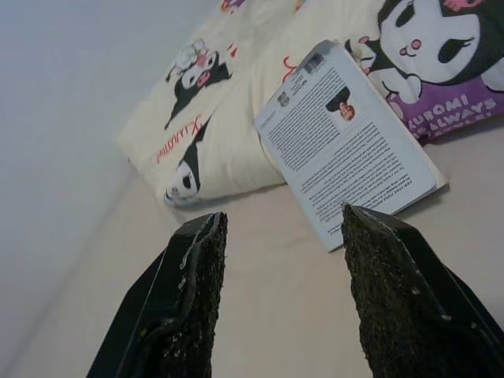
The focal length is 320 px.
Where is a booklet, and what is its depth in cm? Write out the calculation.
Position in the image: (342, 149)
Edge pixels: (285, 178), (390, 108)
Apparent size = √((390 − 285)² + (178 − 108)²) = 126 px
Real size ≈ 13.9 cm
Distance = focal length × real size ÷ apparent size = 320 × 13.9 ÷ 126 = 35.3 cm
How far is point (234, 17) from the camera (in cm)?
75.1
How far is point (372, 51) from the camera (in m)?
0.330
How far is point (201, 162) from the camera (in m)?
0.457
